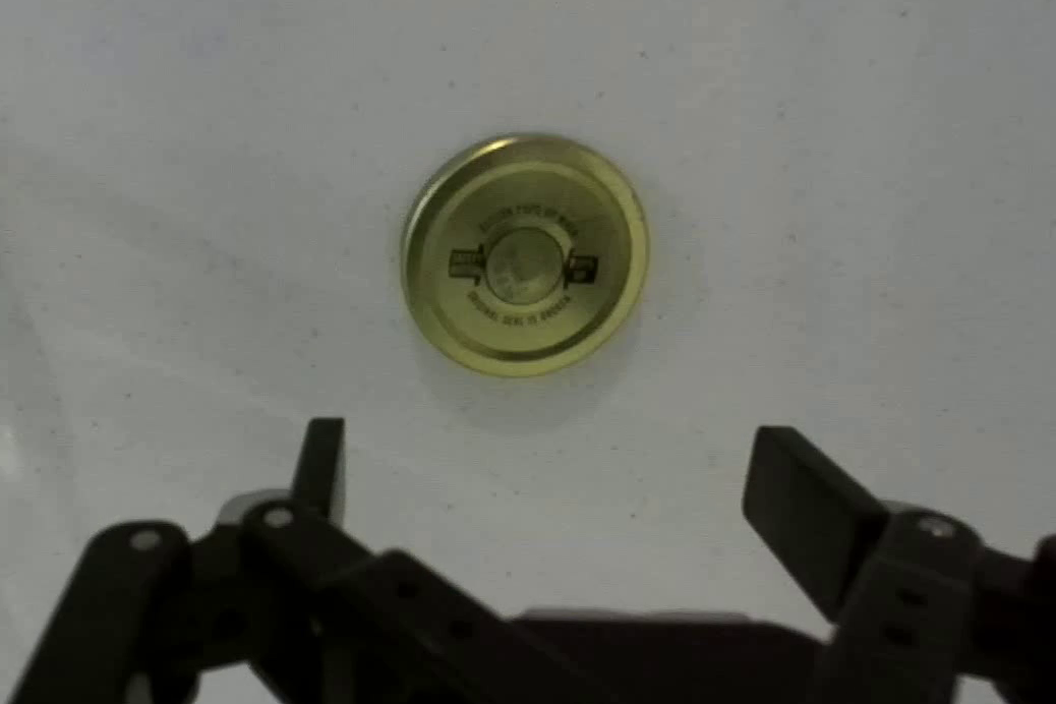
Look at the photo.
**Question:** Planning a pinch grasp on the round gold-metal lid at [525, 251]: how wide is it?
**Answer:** roughly 6.6 cm

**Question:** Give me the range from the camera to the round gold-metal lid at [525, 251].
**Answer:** About 20.0 cm from the camera.

